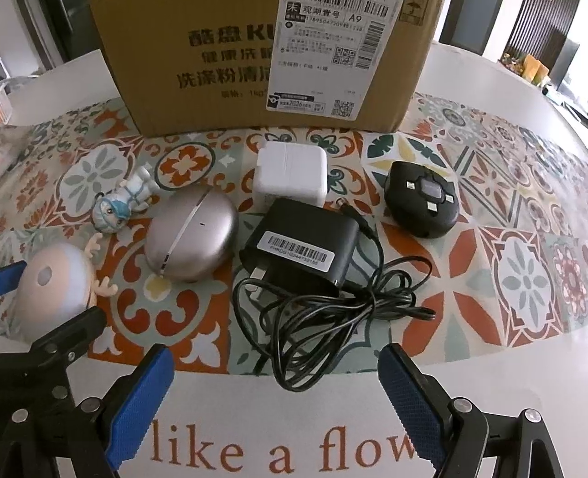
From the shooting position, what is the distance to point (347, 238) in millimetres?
143

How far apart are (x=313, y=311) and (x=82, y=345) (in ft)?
0.380

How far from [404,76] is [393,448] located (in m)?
0.248

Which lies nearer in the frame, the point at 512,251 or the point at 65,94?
the point at 512,251

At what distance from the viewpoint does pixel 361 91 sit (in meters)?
0.194

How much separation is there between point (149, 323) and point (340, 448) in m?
0.130

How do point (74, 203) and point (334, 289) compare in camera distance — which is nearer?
point (334, 289)

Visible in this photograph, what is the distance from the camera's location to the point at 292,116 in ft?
0.712

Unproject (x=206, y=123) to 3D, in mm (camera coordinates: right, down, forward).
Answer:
(-71, -99, 215)

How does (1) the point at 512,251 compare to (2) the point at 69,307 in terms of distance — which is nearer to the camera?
(2) the point at 69,307

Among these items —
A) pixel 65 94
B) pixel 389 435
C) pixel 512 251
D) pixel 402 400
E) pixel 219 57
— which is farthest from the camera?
pixel 65 94

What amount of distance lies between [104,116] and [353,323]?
1.081 feet

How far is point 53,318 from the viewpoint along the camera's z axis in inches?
4.44

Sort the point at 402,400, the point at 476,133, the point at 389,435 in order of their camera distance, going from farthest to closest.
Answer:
the point at 476,133, the point at 389,435, the point at 402,400

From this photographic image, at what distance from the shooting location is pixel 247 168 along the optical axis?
8.04 inches

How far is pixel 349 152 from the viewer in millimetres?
219

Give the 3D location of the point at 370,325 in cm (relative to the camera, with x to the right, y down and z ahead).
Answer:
(4.4, 4.9, 15.1)

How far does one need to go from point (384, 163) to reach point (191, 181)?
0.152 meters

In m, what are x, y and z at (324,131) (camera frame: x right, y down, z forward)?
(0.027, -0.093, 0.230)

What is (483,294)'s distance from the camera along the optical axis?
16.4cm

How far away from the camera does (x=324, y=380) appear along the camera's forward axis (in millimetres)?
135

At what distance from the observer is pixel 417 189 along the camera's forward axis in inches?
6.68

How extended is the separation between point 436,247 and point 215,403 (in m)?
0.172
